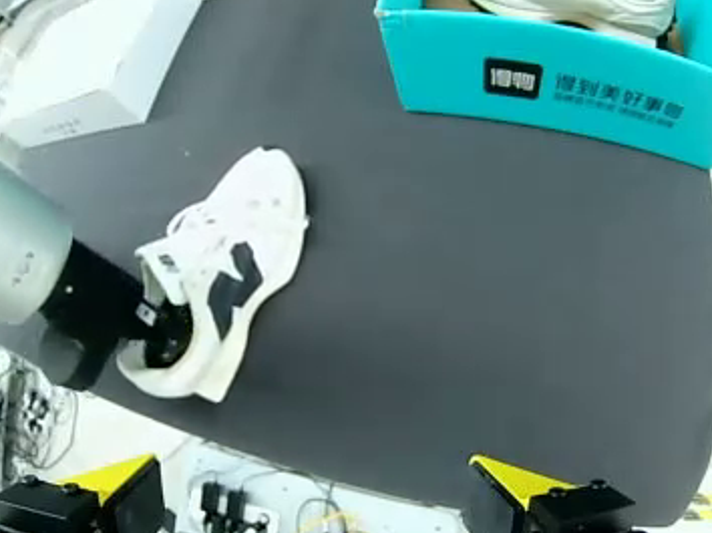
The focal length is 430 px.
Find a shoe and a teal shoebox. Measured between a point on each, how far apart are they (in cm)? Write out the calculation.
Shoe: pixel (226, 252), depth ≈ 40.2 cm
Teal shoebox: pixel (477, 65), depth ≈ 33.6 cm
Offset in the image plane ≈ 29.9 cm
Depth offset = 40.2 - 33.6 = 6.6 cm
Straight-line distance = sqrt(offset in the image plane^2 + depth offset^2) = sqrt(29.9^2 + 6.6^2) = 30.6 cm
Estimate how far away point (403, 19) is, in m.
0.303
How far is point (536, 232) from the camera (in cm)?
38.5
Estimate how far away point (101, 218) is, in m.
0.576
